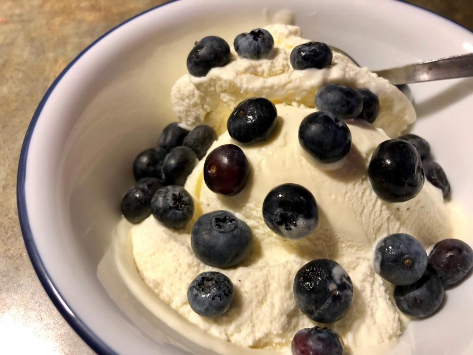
Operator: How far is the point at (342, 73) from me, looking through this camera in meters?
Robot: 0.167 meters
Operator: Please report the distance between the lens and the blueberry at (323, 290). I need it in meters.
Robot: 0.140 meters
Operator: What is the distance between the point at (454, 299) and the scoop of ice cream at (281, 86), measured point to point in meters?
Robot: 0.074 meters
Operator: Need depth of the scoop of ice cream at (281, 86) from the camera. I need it in meters.
Robot: 0.168 meters
Operator: Answer this for the image: the point at (470, 95) closer to the camera than the point at (454, 299)?
Robot: no
Operator: How far is it from the point at (470, 95) over to the blueberry at (323, 290) in meters?
Robot: 0.079 meters
Operator: Let me know the depth of the point at (333, 67). I need it in meters.
Robot: 0.168 meters
Operator: Give an estimate of the distance between the point at (333, 67) and the point at (342, 73). I need it in meters.
Robot: 0.003 meters
